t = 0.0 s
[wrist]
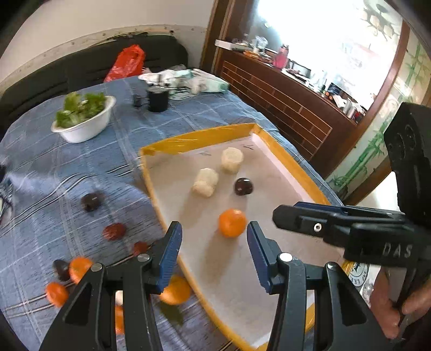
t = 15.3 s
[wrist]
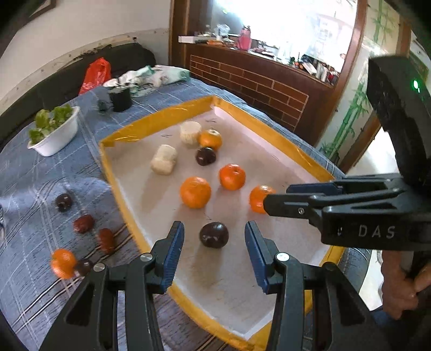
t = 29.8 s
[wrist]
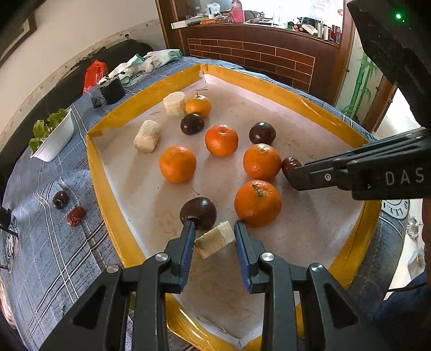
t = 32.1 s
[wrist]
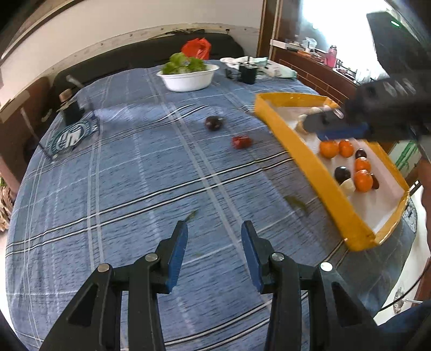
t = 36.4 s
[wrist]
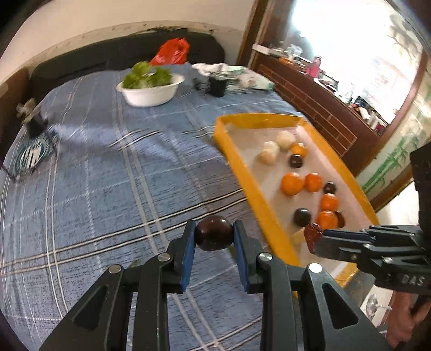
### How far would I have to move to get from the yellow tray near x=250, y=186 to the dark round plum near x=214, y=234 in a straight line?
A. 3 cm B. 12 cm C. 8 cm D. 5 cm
B.

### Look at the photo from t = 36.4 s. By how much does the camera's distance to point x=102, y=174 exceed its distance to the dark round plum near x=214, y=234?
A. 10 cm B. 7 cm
A.

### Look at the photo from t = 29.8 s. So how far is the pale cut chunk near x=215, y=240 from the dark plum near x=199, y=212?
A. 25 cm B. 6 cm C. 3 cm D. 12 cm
C.

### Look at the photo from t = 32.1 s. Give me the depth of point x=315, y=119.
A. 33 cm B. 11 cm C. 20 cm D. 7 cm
B.

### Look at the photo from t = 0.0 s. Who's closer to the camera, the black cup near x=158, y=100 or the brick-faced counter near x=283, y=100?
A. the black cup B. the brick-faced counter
A.

